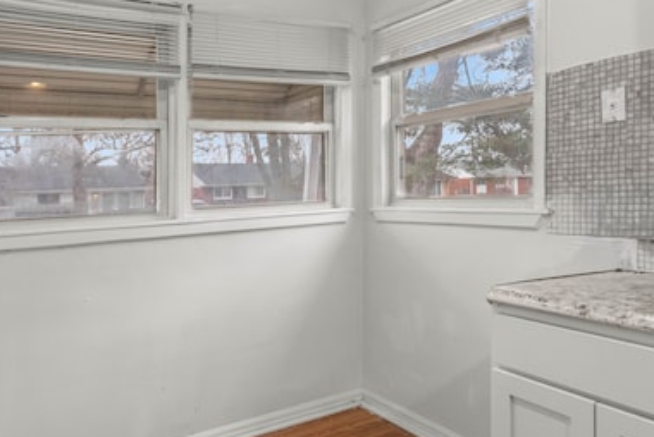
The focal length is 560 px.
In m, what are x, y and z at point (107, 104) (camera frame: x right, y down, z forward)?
(-0.97, -0.51, 2.33)

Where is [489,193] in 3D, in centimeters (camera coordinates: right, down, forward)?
(69, -12, 255)

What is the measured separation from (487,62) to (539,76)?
13.3 inches

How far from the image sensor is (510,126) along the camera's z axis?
96.0 inches

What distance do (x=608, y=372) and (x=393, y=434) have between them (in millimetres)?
1619

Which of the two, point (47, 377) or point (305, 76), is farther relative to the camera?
point (305, 76)

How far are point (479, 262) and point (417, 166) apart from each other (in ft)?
2.10

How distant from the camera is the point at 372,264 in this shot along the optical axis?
121 inches

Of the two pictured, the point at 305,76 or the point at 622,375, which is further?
the point at 305,76

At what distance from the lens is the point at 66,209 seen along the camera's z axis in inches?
89.6

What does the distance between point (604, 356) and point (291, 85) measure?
198 centimetres

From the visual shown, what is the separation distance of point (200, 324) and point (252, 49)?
1.35 meters

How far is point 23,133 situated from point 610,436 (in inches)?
85.9

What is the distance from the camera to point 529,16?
7.39 feet

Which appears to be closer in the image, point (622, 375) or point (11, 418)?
point (622, 375)

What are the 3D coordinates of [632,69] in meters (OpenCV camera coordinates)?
(0.98, -0.49, 1.95)

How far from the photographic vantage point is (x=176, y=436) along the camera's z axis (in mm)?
2550

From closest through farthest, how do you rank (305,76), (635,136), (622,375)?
(622,375) < (635,136) < (305,76)

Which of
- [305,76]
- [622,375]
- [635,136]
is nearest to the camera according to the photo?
[622,375]

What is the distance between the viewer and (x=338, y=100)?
9.90ft

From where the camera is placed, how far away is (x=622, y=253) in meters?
2.02

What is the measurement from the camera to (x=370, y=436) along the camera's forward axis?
2.81 m

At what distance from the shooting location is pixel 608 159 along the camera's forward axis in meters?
2.03
